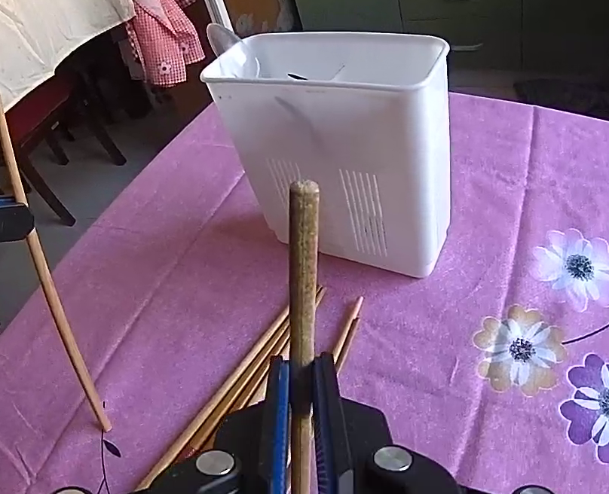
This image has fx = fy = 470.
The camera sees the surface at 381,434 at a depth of 9.1 cm.
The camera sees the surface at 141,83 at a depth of 214.7 cm.
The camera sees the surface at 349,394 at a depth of 28.0 cm.
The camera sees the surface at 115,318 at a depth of 37.1 cm.
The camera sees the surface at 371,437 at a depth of 9.0 cm.
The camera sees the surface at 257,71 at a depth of 30.5 cm.
